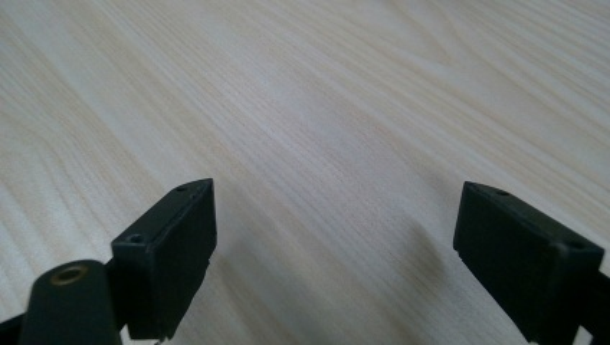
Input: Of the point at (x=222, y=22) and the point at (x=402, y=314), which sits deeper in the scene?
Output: point at (x=222, y=22)
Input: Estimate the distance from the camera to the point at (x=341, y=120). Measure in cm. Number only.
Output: 13.5
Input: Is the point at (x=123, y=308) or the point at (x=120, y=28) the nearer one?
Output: point at (x=123, y=308)
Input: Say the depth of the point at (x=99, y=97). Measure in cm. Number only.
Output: 13.4
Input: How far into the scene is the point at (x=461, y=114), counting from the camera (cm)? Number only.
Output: 14.0
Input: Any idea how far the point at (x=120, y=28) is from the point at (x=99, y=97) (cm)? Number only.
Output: 4.0
